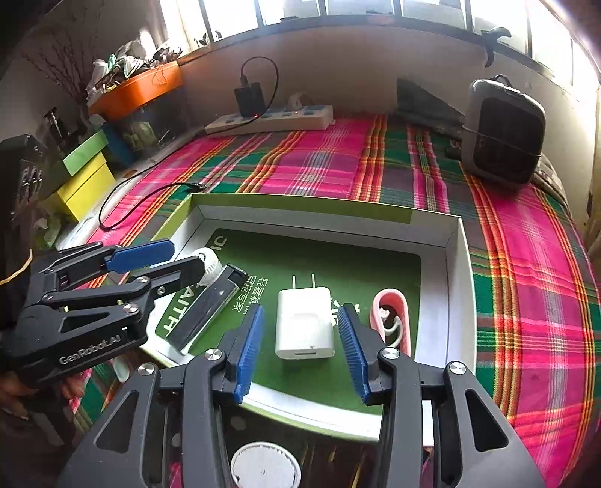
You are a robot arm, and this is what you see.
The distance separating the white power strip at 271,118 and the white plug charger at 304,323 is roughly 15 inches.
For the white plug charger at 304,323 versus the silver-and-black flat bar at 207,312, the deeper object is the silver-and-black flat bar.
Taking depth into account, the pink clip at 391,319 and the silver-and-black flat bar at 207,312 are 5 inches apart.
The camera is separated from the white power strip at 271,118 by 14 inches.
Looking at the pink clip at 391,319 and the point at 219,127, the one further back is the point at 219,127.
Measured point to point, the point at 410,282 and the point at 219,127 are 17 inches apart.
